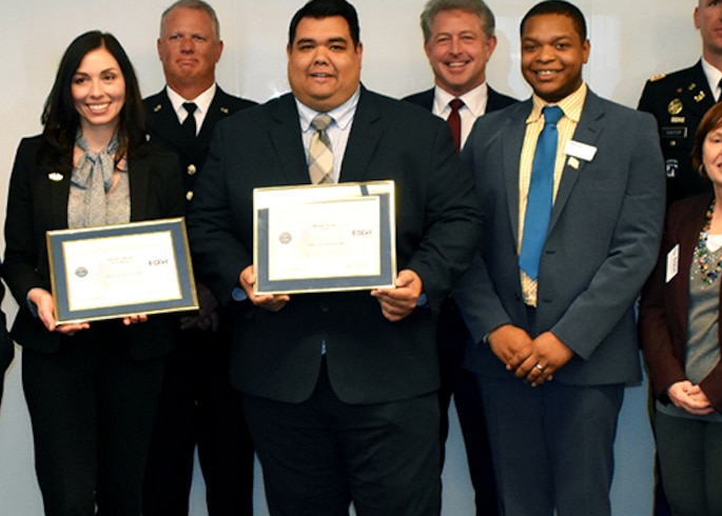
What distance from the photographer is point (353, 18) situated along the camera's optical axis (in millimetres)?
3023

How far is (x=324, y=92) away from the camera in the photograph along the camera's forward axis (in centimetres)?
297

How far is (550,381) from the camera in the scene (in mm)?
3166

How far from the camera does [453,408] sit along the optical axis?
13.4 feet

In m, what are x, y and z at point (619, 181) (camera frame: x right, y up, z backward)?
(0.70, 0.21, -3.11)

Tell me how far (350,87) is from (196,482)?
5.70ft

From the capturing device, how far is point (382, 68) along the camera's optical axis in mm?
4093

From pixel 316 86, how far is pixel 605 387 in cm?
115

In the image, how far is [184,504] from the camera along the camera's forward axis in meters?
3.58

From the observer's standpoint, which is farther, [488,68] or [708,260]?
[488,68]

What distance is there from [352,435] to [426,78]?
1609 millimetres

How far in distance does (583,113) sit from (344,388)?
102cm

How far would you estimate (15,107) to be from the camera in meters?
3.97

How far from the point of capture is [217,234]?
3.03m

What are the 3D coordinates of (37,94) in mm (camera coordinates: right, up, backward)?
(-1177, 597, -3974)

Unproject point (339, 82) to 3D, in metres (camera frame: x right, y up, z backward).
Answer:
(-0.06, 0.47, -2.98)

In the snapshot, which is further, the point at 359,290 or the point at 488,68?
the point at 488,68

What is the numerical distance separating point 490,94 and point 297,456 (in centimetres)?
139

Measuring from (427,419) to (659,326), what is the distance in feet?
2.21

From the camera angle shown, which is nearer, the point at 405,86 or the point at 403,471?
the point at 403,471

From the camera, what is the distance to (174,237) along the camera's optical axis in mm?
2837
